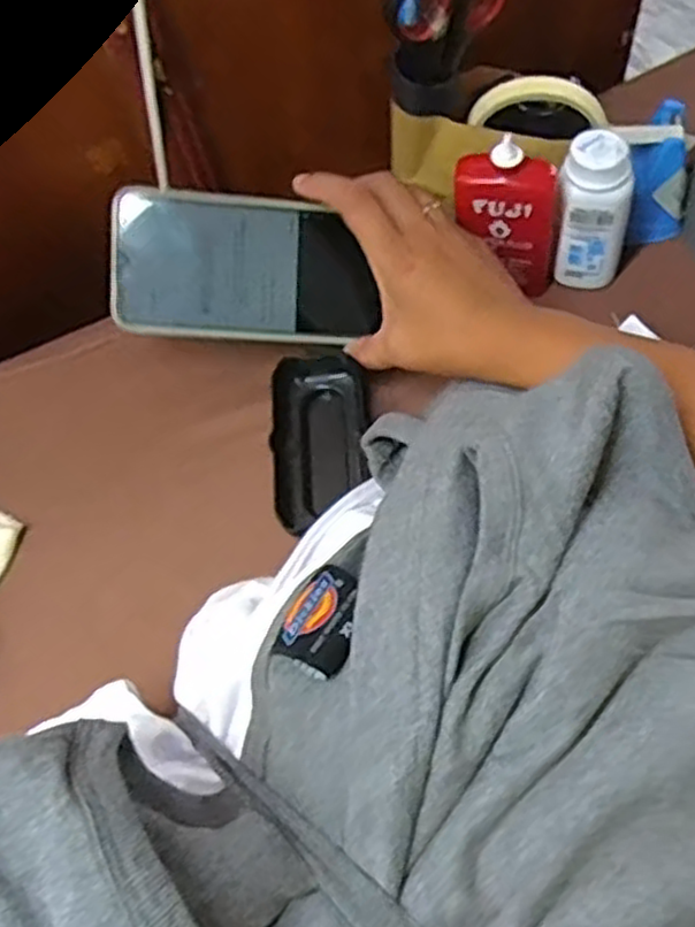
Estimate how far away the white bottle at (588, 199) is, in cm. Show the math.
Opposite edges: (600, 128), (589, 290)
True span parallel to the image plane ≈ 10.0 cm
Span in pixels = √((600 - 589)² + (290 - 128)²) = 162 px
Focal length ≈ 800 px
Depth = focal length × true span / span in pixels = 800 × 10.0 / 162 = 49.4 cm
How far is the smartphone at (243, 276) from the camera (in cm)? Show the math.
Opposite edges: (109, 277), (378, 291)
True span parallel to the image plane ≈ 15.7 cm
Span in pixels = √((378 - 109)² + (291 - 277)²) = 269 px
Depth = focal length × true span / span in pixels = 800 × 15.7 / 269 = 46.7 cm
